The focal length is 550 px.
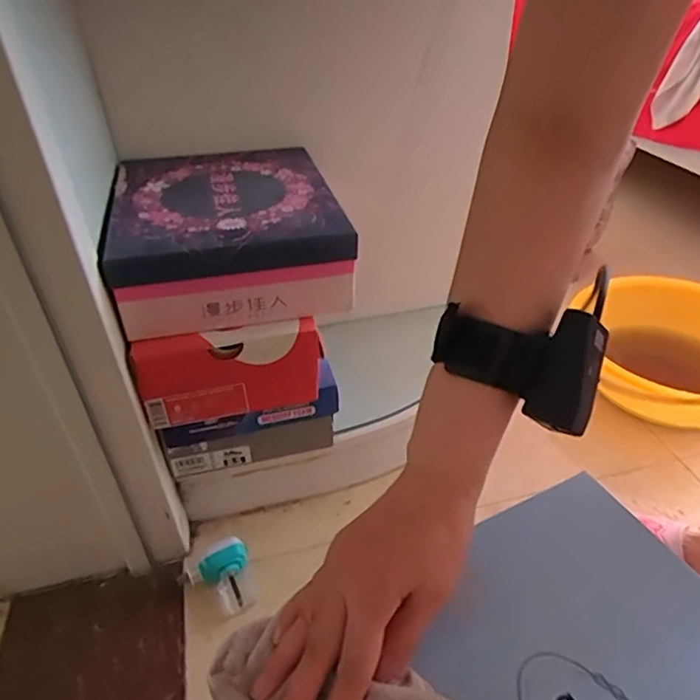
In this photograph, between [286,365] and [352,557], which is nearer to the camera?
[352,557]

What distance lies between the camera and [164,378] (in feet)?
2.03

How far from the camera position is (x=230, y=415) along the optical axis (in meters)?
0.68

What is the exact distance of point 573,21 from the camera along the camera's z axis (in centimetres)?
28.4

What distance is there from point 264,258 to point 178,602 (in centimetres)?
46.3

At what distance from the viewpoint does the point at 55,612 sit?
0.71 m

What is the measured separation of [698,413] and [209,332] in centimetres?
77.4

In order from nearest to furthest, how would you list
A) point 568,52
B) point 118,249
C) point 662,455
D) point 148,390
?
1. point 568,52
2. point 118,249
3. point 148,390
4. point 662,455

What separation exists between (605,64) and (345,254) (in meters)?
0.35

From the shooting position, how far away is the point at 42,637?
0.68 m

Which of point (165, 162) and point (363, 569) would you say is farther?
point (165, 162)

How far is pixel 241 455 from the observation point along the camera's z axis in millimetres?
742

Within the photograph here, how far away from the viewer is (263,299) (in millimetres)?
613

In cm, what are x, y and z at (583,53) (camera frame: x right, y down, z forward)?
(12.1, -15.4, 28.7)

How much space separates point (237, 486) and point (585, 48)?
0.68 meters

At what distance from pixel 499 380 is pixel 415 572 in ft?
0.40

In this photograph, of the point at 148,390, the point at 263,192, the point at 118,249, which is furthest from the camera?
the point at 263,192

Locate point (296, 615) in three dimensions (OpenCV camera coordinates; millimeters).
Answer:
(-33, 162, 337)

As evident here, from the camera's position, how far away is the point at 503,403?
338 millimetres

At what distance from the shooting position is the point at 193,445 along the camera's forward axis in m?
0.70

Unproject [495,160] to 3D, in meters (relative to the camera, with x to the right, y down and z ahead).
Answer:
(0.087, -0.114, 0.332)

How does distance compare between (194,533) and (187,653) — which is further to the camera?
(194,533)

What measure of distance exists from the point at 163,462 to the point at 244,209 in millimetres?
341
